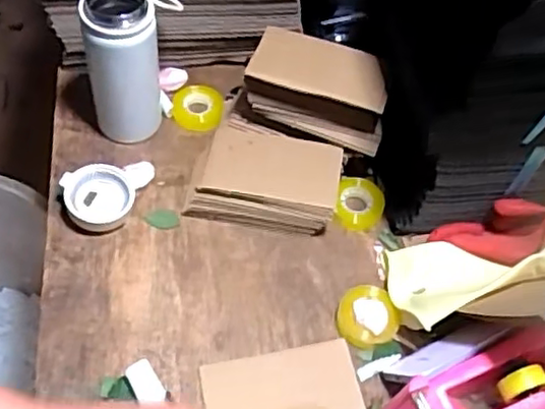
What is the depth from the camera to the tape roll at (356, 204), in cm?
71.5
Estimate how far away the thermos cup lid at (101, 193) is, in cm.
68.9
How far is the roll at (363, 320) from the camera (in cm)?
63.3
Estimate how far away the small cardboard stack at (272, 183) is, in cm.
70.6
